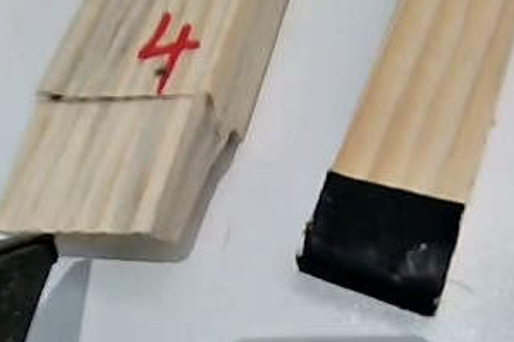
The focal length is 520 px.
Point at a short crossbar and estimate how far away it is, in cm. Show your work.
Pixel: (452, 66)
Edges: (395, 12), (513, 48)
Size in pixels = sqrt((513 - 395)^2 + (48 - 12)^2) = 123 px
Physical size ≈ 2.6 cm
Depth = focal length * physical size / size in pixels = 520 * 2.6 / 123 = 11.0 cm
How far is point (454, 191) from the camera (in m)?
0.09
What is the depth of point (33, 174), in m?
0.11
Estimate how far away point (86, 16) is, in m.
0.12
